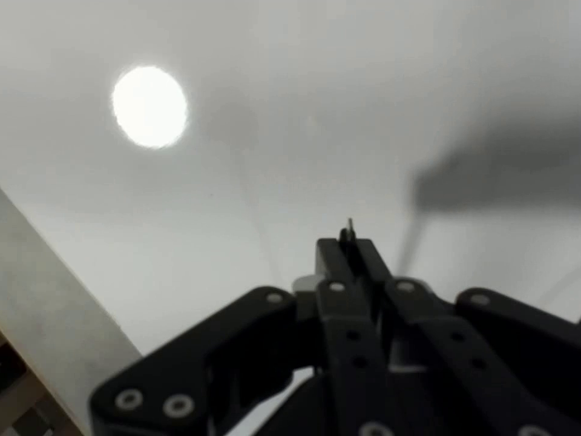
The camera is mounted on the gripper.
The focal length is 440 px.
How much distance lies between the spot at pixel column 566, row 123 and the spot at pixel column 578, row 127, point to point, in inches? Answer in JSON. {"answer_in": 0.2}
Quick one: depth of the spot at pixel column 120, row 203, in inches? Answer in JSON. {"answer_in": 10.2}
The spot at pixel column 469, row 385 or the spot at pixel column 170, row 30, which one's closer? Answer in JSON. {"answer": "spot at pixel column 469, row 385"}
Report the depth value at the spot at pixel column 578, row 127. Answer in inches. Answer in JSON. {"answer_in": 7.8}
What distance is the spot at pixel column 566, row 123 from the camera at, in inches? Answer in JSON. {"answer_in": 7.8}
